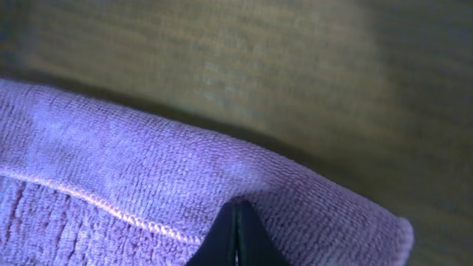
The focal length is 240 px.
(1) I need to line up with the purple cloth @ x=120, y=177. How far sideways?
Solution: Looks like 0.050 m to the left.
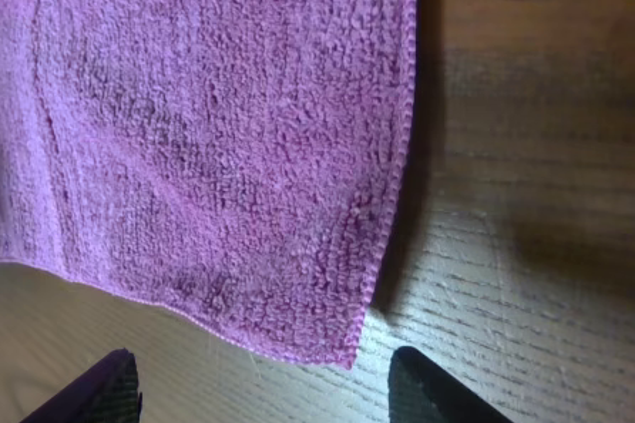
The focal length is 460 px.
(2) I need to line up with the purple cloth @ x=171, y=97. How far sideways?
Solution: Looks like 0.030 m to the left.
